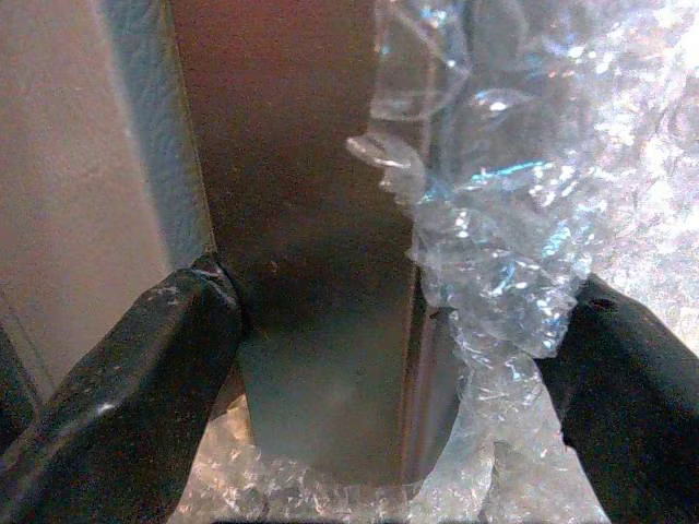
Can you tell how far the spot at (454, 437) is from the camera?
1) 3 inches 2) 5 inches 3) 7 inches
2
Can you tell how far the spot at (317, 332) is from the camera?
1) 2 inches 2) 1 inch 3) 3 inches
3
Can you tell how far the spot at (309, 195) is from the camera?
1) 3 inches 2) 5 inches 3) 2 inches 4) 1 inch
1
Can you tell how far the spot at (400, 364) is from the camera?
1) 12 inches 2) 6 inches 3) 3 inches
3
